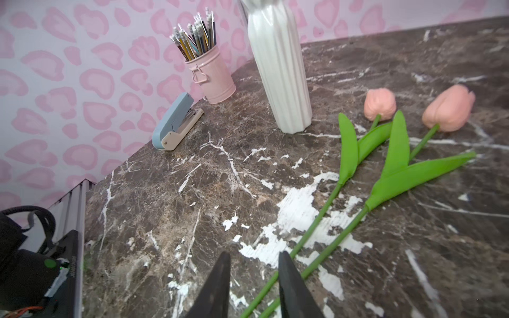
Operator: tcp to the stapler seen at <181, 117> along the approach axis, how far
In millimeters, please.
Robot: 368 millimeters
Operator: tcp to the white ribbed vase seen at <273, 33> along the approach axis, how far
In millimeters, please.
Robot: 174 millimeters
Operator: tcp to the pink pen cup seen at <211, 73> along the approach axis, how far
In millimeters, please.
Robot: 427 millimeters
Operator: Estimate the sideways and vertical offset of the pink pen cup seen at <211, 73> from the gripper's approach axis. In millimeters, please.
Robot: 108 millimeters left, then 69 millimeters up
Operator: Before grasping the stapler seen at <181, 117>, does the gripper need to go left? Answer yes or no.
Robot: yes
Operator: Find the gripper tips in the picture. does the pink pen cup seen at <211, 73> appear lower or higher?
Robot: higher
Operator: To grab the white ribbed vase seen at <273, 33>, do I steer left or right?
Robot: right
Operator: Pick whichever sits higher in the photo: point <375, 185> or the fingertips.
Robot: point <375, 185>
